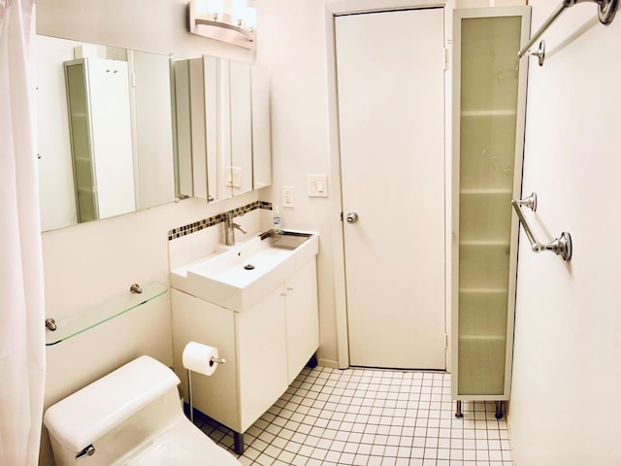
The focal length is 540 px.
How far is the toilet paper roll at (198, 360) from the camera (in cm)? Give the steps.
Edge pixels: (182, 353), (218, 364)
Real size ≈ 15.3 cm
Size in pixels = √((218 - 182)² + (364 - 353)²) = 38 px
Depth = focal length × real size / size in pixels = 540 × 15.3 / 38 = 217.4 cm
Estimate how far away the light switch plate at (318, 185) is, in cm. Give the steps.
Edge pixels: (317, 174), (317, 197)
Real size ≈ 13.0 cm
Size in pixels = 197 - 174 = 23 px
Depth = focal length × real size / size in pixels = 540 × 13.0 / 23 = 305.2 cm
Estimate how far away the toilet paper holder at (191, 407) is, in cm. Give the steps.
Edge pixels: (224, 359), (191, 421)
Real size ≈ 31.2 cm
Size in pixels = √((224 - 191)² + (421 - 359)²) = 70 px
Depth = focal length × real size / size in pixels = 540 × 31.2 / 70 = 240.7 cm
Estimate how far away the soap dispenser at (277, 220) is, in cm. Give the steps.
Edge pixels: (276, 205), (277, 235)
Real size ≈ 16.9 cm
Size in pixels = √((277 - 276)² + (235 - 205)²) = 30 px
Depth = focal length × real size / size in pixels = 540 × 16.9 / 30 = 304.2 cm
